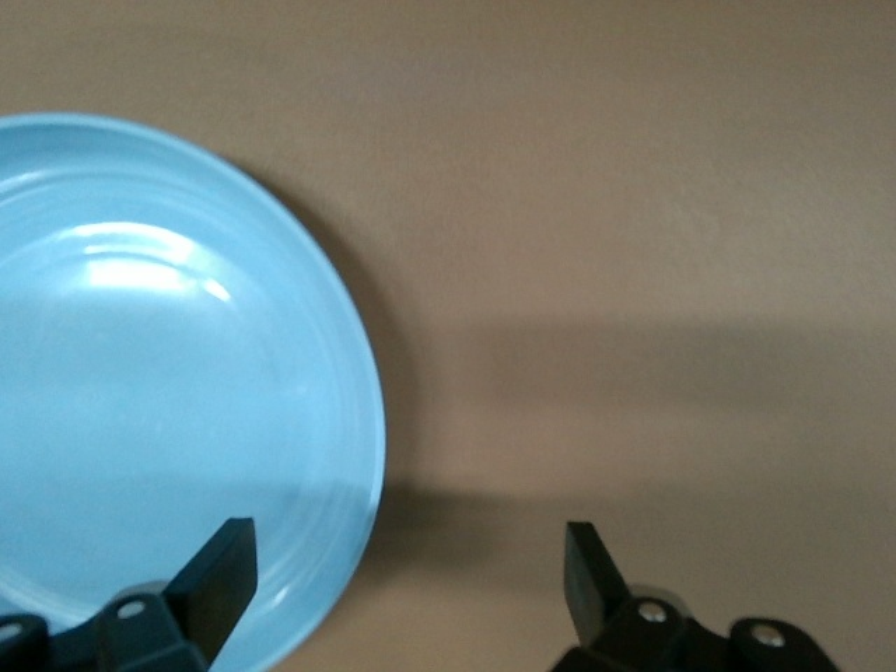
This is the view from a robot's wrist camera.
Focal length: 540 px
Which way and how far, on each of its three axes, should the hand travel to reach the blue plate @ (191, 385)? [cm] Count right and up and forward as positive.
[-8.1, 4.0, 3.2]

